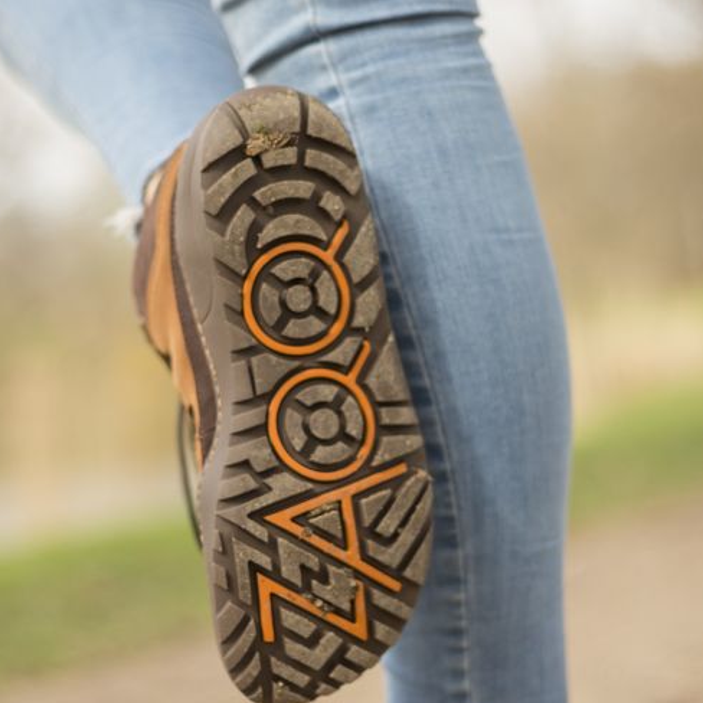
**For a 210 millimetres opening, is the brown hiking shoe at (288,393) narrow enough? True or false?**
true

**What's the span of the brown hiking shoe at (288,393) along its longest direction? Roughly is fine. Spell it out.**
two hundred sixty-five millimetres

